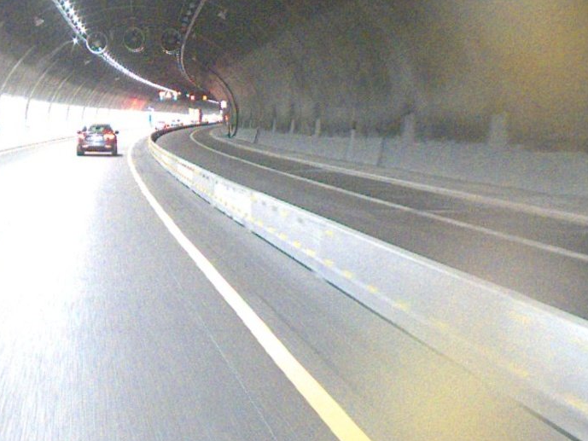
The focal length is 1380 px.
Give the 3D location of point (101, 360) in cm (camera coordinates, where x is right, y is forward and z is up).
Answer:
(-125, 904, -88)

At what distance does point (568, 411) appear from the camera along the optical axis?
7371mm

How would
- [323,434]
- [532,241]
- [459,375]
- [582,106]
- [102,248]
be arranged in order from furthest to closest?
[582,106], [532,241], [102,248], [459,375], [323,434]

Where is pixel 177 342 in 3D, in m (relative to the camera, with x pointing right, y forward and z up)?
(-0.81, 9.73, -0.82)

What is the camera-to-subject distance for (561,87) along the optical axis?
30.0 metres

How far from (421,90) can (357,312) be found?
31.3 meters

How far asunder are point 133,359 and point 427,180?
27631 mm

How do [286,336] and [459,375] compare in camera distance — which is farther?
[286,336]

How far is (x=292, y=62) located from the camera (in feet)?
222

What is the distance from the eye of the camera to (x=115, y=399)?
7821mm

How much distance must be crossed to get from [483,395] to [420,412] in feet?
2.55

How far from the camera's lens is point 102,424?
7121 mm

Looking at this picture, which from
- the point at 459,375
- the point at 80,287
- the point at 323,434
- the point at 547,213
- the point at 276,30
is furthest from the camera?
the point at 276,30

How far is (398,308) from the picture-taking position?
36.4 ft

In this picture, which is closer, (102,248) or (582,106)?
(102,248)

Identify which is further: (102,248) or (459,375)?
(102,248)

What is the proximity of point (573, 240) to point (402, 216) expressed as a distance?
519cm

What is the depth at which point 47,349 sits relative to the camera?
30.7ft

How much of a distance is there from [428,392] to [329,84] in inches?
2041

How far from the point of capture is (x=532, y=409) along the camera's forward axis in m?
7.89

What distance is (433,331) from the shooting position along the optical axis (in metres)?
9.97

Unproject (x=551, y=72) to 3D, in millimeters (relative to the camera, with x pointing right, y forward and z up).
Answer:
(5473, 30436, 3035)

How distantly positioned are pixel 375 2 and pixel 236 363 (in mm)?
34428
